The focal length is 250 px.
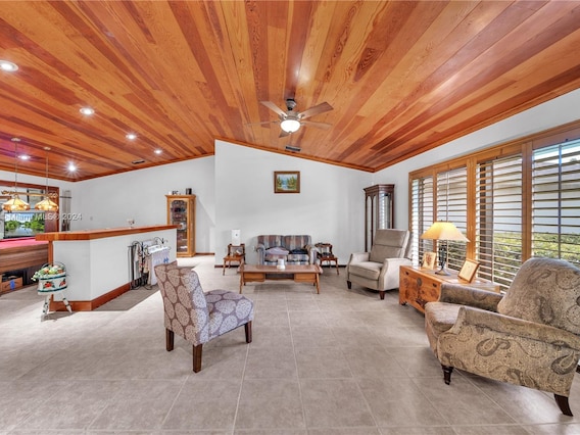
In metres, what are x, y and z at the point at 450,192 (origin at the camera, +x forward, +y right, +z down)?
(3.73, 2.35, -0.37)

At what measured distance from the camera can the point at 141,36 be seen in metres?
2.04

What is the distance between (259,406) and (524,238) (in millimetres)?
3015

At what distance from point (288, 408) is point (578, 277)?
2111 millimetres

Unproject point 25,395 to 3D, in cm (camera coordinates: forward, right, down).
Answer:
(168, -193, 129)

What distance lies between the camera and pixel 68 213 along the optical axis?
7.66 metres

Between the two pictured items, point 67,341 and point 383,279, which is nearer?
point 67,341

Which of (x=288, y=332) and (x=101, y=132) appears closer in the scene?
(x=288, y=332)

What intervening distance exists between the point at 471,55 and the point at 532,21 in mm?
386

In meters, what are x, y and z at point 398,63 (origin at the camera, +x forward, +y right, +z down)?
(2.19, 0.94, -1.34)

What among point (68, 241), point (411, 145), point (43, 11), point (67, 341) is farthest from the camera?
point (411, 145)

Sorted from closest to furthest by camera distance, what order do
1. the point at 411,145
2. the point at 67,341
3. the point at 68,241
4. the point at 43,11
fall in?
the point at 43,11, the point at 67,341, the point at 68,241, the point at 411,145

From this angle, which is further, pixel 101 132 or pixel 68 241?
pixel 101 132

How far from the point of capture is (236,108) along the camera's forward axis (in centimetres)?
376

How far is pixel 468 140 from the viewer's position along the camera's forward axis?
10.9 feet

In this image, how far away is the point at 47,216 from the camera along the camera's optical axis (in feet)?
23.9

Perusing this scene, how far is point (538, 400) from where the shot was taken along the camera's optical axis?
1.84m

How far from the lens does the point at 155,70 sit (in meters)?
2.59

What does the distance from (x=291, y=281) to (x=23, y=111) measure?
484 centimetres

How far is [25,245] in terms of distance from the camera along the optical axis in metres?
3.83

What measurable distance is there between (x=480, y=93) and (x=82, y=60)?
3904 mm

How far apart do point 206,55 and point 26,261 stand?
4.56 m

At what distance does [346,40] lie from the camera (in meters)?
1.98
